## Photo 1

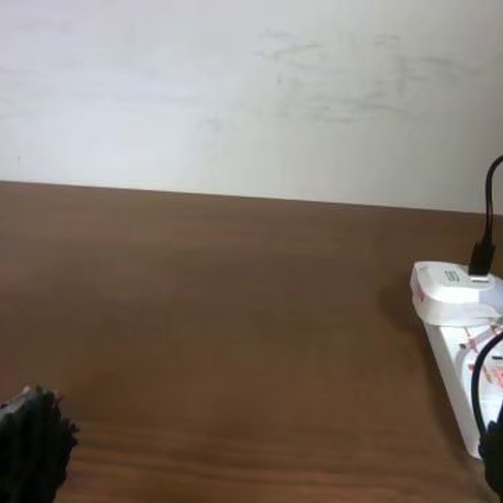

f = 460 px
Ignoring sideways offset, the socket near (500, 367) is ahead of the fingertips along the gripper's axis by nineteen centimetres.
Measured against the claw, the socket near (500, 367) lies right.
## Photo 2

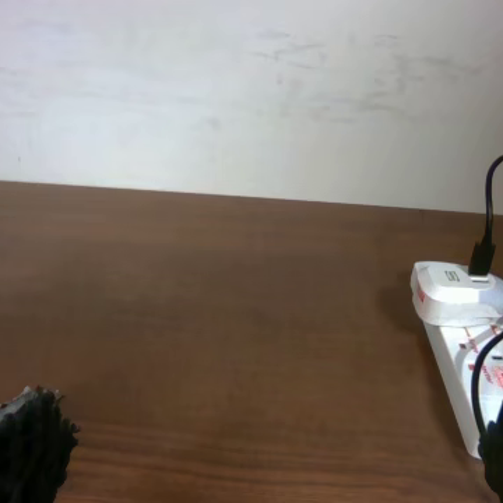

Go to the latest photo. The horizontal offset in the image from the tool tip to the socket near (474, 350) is fourteen centimetres to the right.
